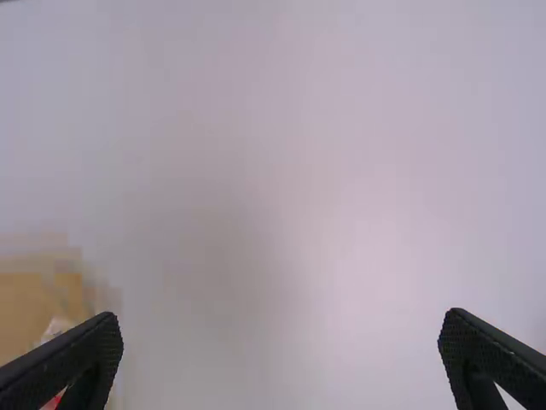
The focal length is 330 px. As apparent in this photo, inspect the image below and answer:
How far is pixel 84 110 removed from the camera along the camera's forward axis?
0.771 ft

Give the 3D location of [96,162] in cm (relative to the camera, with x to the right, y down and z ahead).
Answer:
(-12.9, -3.2, 23.2)

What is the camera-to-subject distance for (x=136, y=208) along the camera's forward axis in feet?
0.758

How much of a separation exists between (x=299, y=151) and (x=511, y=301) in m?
0.194

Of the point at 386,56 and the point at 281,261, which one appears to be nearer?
the point at 281,261

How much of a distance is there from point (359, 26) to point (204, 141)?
0.497 feet

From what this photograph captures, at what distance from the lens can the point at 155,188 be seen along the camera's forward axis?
23.3 cm

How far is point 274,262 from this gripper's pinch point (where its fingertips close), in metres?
0.140

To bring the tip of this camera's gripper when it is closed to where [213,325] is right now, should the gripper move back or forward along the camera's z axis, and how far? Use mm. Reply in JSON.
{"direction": "forward", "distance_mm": 133}

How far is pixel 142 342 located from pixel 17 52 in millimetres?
223

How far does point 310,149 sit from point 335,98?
0.045 meters

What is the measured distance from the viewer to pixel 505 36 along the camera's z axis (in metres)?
0.268

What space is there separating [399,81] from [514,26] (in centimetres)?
11.2

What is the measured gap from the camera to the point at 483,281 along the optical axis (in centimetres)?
24.6

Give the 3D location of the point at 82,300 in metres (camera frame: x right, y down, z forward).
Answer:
(-0.133, 0.062, 0.222)

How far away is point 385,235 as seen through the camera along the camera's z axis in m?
0.243

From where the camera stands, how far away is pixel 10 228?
8.78 inches

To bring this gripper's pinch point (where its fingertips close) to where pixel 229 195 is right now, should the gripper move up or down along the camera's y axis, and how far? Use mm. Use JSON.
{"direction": "up", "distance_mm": 44}

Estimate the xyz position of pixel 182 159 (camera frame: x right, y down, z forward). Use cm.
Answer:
(-7.0, -3.5, 23.7)

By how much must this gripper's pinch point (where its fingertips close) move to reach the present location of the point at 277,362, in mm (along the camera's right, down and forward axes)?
(-2, 72, 134)

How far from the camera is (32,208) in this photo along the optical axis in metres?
0.225

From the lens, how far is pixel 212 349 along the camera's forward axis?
22.6 centimetres

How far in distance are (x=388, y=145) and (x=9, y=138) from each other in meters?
0.270

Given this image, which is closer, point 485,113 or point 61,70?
point 61,70
